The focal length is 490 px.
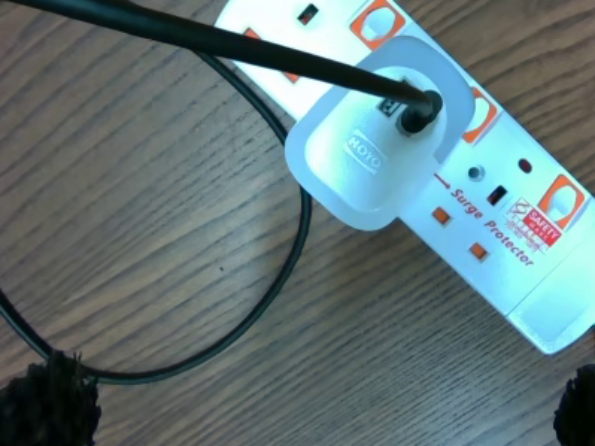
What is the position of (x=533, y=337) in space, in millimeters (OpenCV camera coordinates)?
(103, 50, 203)

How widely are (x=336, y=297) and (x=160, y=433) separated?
0.371 ft

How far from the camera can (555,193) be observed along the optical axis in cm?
19.6

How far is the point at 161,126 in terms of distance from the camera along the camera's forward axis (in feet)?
0.760

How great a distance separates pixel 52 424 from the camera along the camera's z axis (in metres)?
0.088

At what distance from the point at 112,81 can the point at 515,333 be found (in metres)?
0.227

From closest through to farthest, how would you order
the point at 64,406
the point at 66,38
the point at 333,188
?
the point at 64,406 < the point at 333,188 < the point at 66,38

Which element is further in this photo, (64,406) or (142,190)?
(142,190)

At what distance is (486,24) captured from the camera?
0.696ft

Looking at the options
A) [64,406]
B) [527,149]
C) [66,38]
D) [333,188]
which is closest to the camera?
[64,406]

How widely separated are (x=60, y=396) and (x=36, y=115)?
0.185 m

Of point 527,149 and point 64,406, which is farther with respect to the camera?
point 527,149

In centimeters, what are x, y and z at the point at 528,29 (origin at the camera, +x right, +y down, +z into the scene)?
(10.6, -8.9, 21.1)

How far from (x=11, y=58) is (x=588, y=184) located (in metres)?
0.277

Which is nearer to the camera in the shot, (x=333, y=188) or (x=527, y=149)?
(x=333, y=188)

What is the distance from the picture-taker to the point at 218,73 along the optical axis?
22.6 cm

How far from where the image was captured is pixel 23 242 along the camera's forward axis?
24.5 cm

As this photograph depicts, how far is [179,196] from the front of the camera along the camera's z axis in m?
0.235

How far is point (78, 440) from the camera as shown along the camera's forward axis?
9.6cm

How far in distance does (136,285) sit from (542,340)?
189mm

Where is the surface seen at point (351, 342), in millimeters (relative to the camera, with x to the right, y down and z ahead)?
(27, 58, 238)

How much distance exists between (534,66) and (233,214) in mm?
157

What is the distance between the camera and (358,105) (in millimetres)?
166
